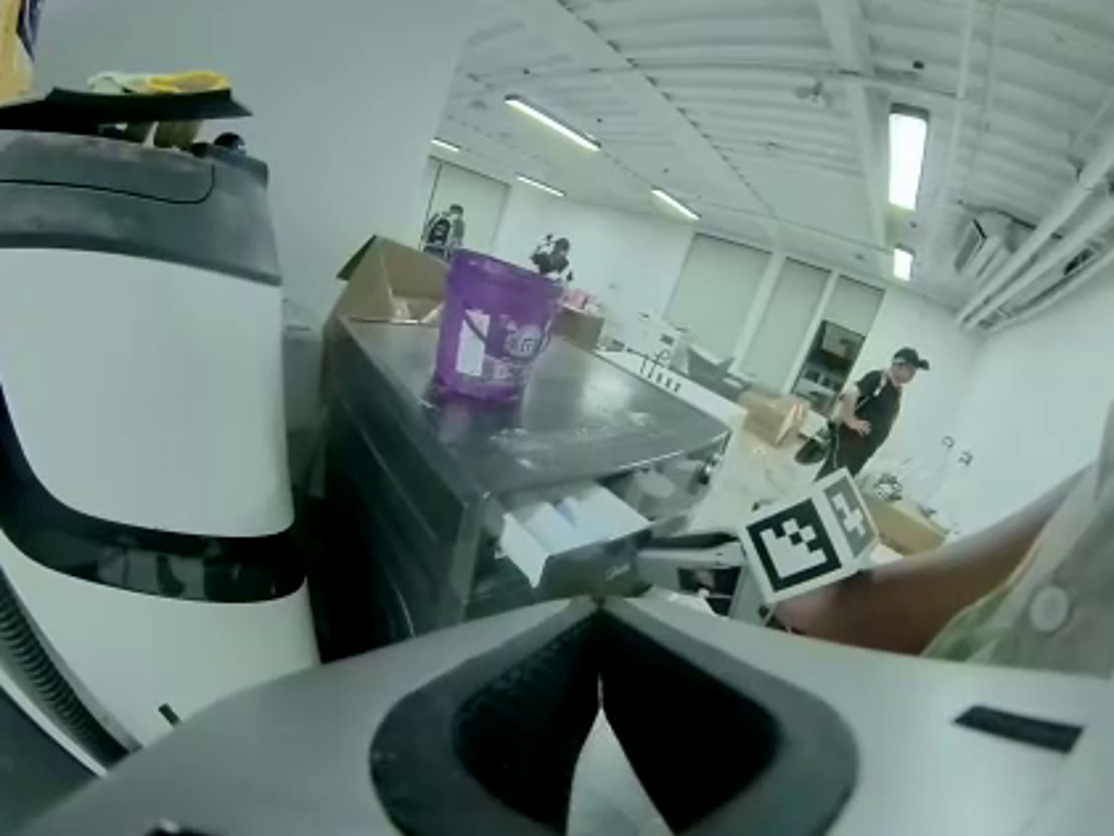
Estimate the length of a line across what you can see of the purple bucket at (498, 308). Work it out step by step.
Real size ≈ 13.5 cm
Edges: (443, 315), (541, 348)
Apparent size = √((541 − 443)² + (348 − 315)²) = 103 px
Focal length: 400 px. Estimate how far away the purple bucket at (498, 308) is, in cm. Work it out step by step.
Depth = focal length × real size ÷ apparent size = 400 × 13.5 ÷ 103 = 52.4 cm
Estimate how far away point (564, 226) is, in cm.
543.1
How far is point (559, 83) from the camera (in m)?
3.041
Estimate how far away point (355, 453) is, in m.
0.587
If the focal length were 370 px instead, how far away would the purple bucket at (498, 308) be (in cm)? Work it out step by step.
Depth = focal length × real size ÷ apparent size = 370 × 13.5 ÷ 103 = 48.5 cm
